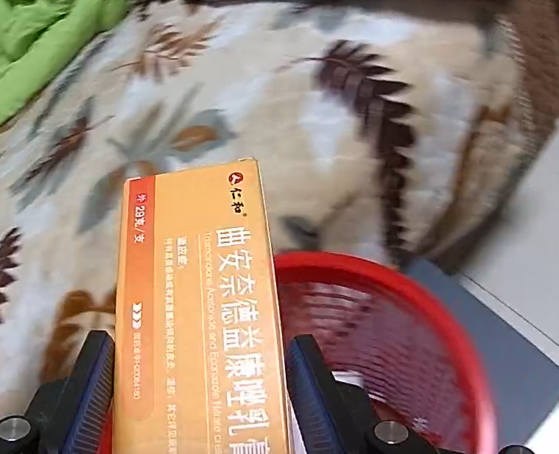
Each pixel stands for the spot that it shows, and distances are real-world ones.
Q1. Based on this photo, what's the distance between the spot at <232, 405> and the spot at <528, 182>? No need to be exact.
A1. around 75cm

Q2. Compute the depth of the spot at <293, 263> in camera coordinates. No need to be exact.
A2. around 25cm

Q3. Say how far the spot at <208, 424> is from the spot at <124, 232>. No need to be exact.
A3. around 6cm

